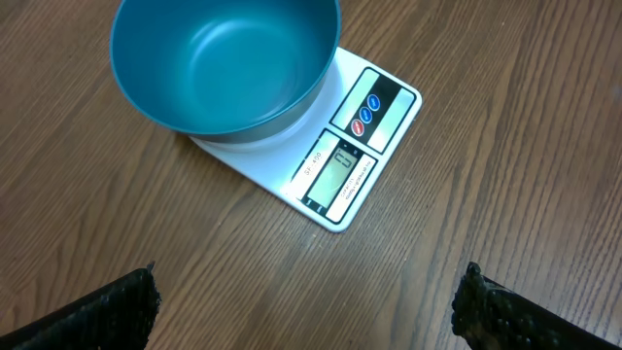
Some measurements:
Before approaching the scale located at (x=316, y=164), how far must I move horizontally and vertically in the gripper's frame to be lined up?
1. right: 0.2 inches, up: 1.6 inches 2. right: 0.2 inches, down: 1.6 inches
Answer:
2
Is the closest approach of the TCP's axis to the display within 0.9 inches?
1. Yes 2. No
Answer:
2
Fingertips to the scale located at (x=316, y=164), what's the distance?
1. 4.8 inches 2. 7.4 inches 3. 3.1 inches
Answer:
2
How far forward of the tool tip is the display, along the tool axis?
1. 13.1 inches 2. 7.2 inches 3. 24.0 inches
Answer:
2
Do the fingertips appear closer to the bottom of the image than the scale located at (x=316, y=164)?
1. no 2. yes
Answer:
2
